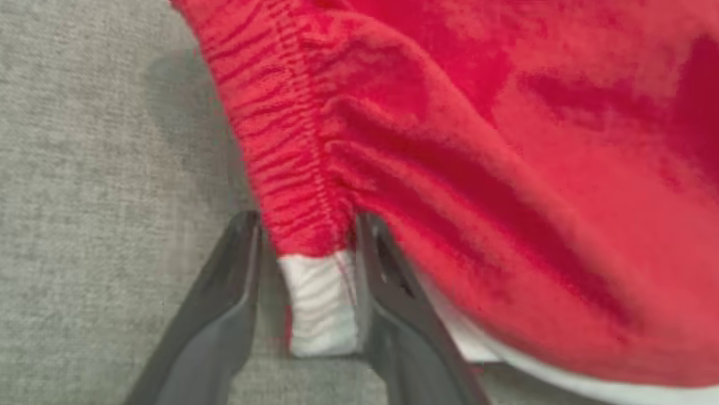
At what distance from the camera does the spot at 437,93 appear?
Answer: 107 mm
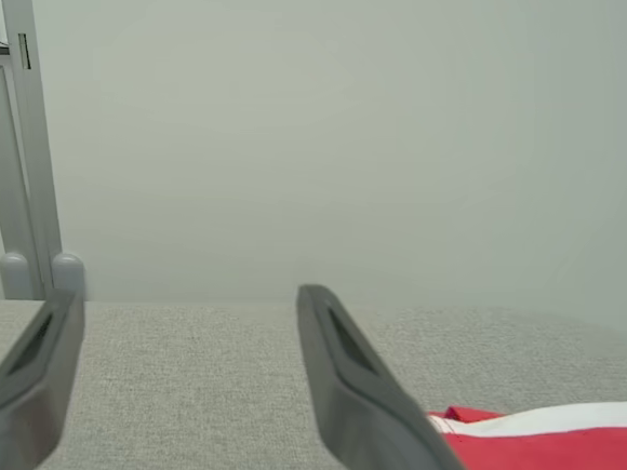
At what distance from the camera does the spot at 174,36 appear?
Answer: 530 mm
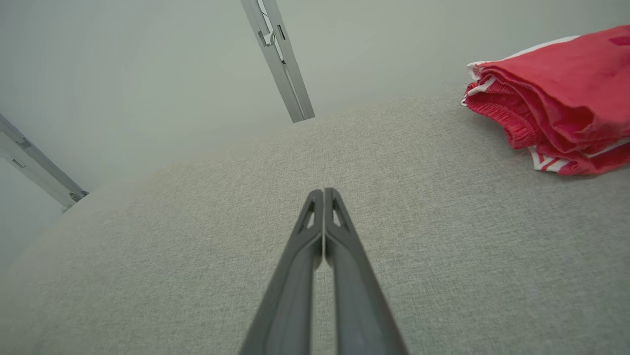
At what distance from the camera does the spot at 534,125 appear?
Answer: 200 mm
